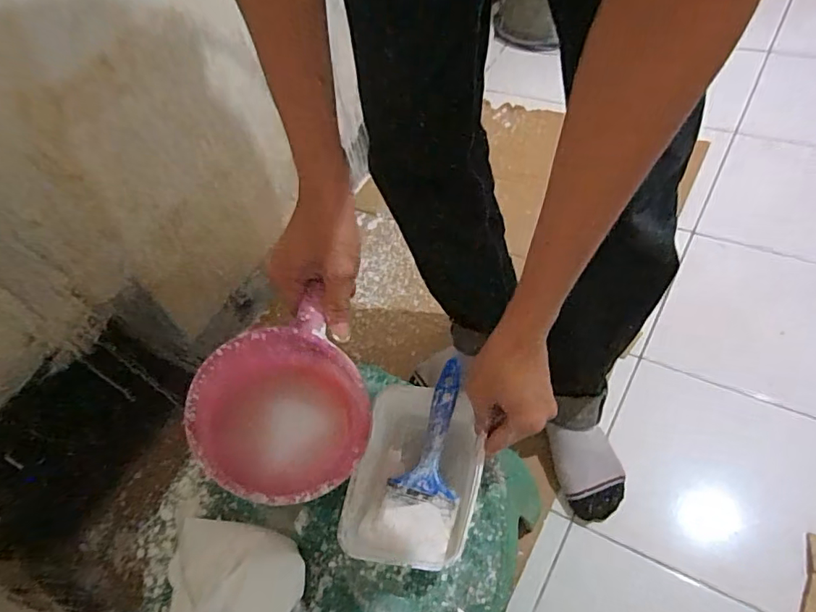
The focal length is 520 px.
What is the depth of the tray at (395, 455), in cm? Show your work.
Opposite edges: (432, 389), (388, 565)
Actual size ≈ 18.1 cm
Size in pixels = √((432 − 388)² + (565 − 389)²) = 181 px
Depth = focal length × actual size ÷ size in pixels = 520 × 18.1 ÷ 181 = 52.0 cm
